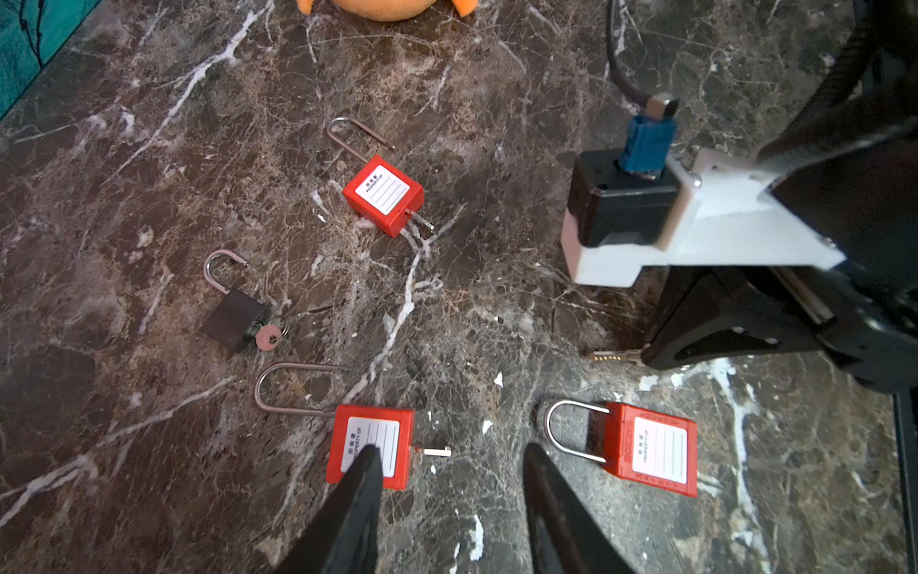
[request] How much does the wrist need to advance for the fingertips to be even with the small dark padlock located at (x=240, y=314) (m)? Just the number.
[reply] 0.122
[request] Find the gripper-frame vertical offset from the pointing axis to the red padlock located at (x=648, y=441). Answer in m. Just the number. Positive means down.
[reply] 0.076
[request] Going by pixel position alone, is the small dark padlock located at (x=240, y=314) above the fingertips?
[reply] yes
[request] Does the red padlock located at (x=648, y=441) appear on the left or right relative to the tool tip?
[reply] right
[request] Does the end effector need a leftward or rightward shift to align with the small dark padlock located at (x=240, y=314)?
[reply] left
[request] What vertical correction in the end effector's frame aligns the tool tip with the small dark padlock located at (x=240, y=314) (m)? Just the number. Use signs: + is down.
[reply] 0.030
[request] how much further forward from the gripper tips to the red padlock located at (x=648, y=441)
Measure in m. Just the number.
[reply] 0.065
